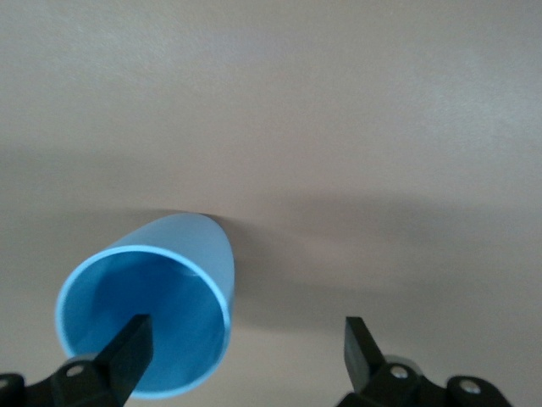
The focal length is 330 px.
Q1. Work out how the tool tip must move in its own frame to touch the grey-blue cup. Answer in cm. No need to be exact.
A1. 7 centimetres to the left, 0 centimetres up, 8 centimetres forward.

